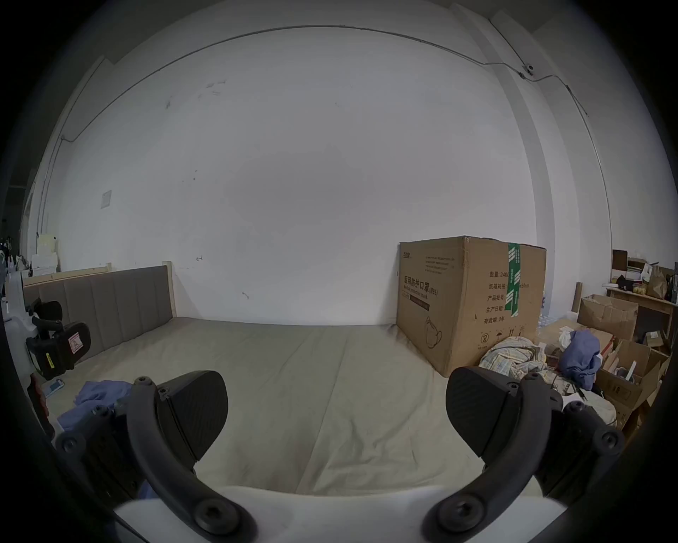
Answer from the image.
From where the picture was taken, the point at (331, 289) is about 1163 mm away.
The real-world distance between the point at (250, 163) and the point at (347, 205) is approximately 671 mm.
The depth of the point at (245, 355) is 731 mm.
